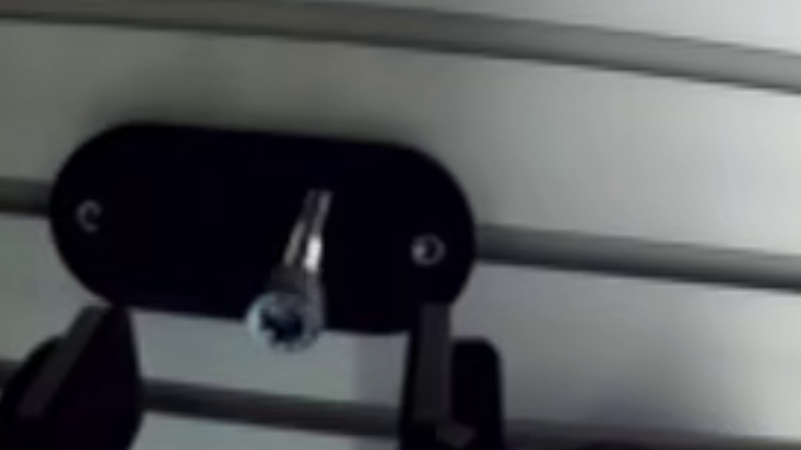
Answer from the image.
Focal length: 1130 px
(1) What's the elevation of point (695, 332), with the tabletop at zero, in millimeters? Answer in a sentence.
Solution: It's 0 mm up.
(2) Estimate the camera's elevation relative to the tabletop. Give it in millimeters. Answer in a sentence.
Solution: The camera is at 265 mm.
